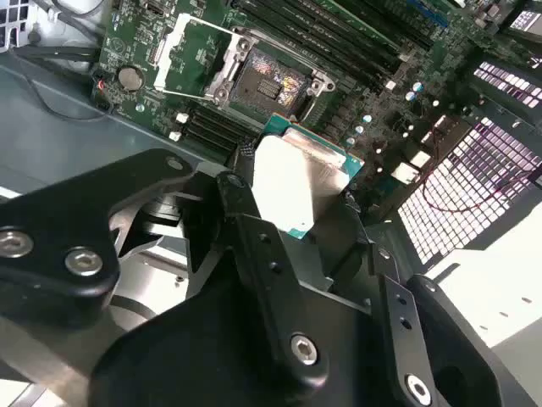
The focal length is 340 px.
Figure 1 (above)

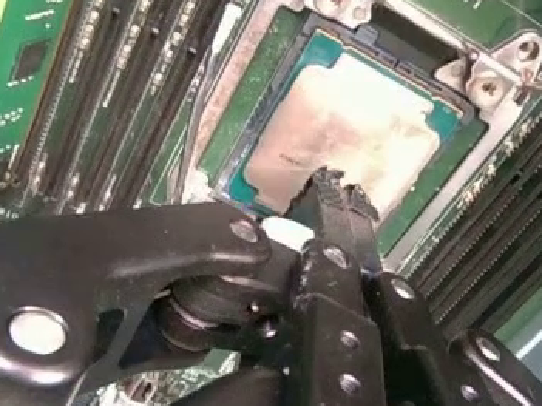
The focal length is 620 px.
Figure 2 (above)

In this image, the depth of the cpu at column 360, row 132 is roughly 163 millimeters.
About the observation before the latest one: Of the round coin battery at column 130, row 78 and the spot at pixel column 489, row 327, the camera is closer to the round coin battery at column 130, row 78.
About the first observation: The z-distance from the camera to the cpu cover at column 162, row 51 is 242 millimeters.
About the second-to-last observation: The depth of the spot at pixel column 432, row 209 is 288 millimeters.
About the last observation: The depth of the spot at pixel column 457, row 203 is 182 millimeters.
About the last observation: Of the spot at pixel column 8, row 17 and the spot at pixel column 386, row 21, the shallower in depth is the spot at pixel column 8, row 17.
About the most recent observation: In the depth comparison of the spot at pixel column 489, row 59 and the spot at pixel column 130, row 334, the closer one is the spot at pixel column 130, row 334.
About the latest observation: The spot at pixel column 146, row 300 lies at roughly 95 millimeters from the camera.
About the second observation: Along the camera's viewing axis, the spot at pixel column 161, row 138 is 173 millimeters out.
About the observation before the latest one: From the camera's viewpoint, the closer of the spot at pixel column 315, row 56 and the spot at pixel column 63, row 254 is the spot at pixel column 63, row 254.
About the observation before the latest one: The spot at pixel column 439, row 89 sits 299 millimeters from the camera.
